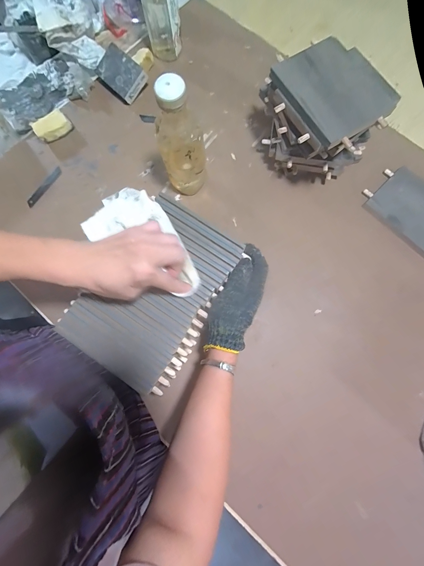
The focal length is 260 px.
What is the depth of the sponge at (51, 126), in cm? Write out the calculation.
Endpoints: (37, 136), (67, 118)
Real size ≈ 7.3 cm
Size in pixels = sqrt((67 - 37)^2 + (136 - 118)^2) = 35 px
Depth = focal length * real size / size in pixels = 260 * 7.3 / 35 = 54.2 cm
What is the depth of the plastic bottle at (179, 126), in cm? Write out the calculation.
Endpoints: (164, 73), (194, 194)
Real size ≈ 20.0 cm
Size in pixels = sqrt((194 - 164)^2 + (194 - 73)^2) = 125 px
Depth = focal length * real size / size in pixels = 260 * 20.0 / 125 = 41.6 cm
